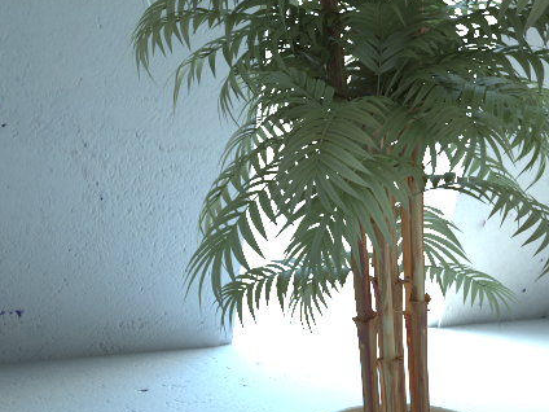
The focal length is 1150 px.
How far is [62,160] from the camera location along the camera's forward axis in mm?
3201

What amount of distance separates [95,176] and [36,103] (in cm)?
32

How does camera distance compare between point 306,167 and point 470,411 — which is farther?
point 470,411

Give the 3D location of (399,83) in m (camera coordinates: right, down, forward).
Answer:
(0.20, -0.19, 1.84)

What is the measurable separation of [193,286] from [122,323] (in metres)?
0.26

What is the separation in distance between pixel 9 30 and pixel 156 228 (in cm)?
84

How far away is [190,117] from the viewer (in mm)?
3199

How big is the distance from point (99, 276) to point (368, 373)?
168cm

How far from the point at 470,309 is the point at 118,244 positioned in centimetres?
127

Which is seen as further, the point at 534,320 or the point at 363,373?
the point at 534,320

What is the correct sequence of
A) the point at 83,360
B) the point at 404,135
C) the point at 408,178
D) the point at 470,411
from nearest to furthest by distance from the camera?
the point at 404,135 < the point at 408,178 < the point at 470,411 < the point at 83,360

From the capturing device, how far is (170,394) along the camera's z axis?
3.27 meters

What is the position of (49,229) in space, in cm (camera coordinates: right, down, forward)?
(-66, 7, 337)

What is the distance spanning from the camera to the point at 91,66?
3009mm

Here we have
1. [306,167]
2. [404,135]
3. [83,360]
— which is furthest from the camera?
[83,360]

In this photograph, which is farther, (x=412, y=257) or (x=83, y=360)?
(x=83, y=360)

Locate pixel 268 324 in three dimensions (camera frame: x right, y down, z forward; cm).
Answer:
(-2, 41, 405)

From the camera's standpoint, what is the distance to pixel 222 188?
2.13 m

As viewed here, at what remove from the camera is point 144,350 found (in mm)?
3808

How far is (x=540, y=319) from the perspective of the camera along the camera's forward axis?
4100mm

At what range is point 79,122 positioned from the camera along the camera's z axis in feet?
10.3

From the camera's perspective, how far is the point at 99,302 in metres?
3.62

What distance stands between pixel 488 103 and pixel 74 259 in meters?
1.96
